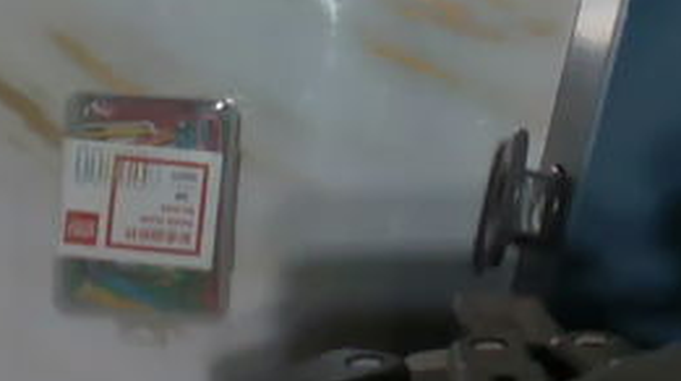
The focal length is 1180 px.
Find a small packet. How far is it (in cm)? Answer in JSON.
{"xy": [150, 191], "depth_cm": 38.6}
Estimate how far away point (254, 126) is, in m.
0.39
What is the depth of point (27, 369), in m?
0.39
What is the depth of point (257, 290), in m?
0.39
